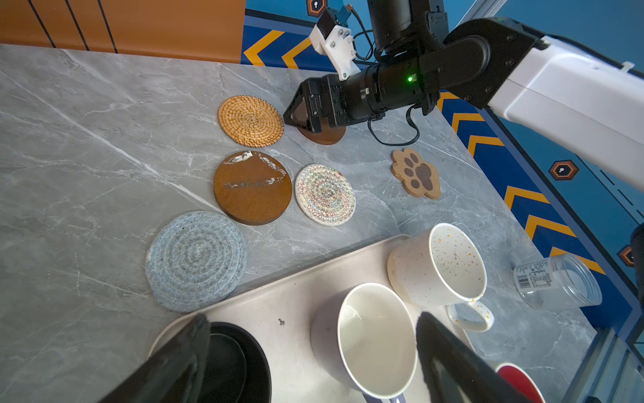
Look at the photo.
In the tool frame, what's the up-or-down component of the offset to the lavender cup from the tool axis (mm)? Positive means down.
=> 166
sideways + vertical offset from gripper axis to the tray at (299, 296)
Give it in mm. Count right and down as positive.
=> [-16, 143]
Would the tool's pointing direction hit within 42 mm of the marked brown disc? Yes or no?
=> no
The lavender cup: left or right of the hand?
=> right
